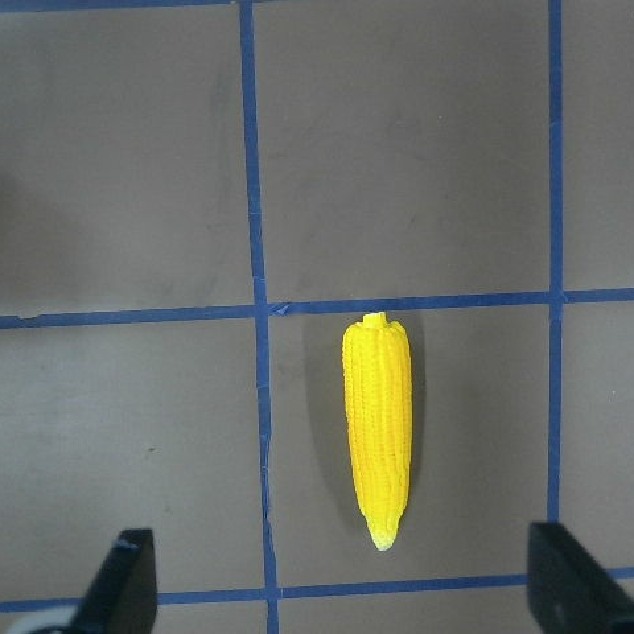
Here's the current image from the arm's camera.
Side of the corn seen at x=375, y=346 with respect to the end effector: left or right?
For alignment with the corn seen at x=375, y=346, the direction of travel is right.

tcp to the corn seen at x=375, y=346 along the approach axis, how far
To be level with the corn seen at x=375, y=346, the gripper must still advance 29.1 centimeters.

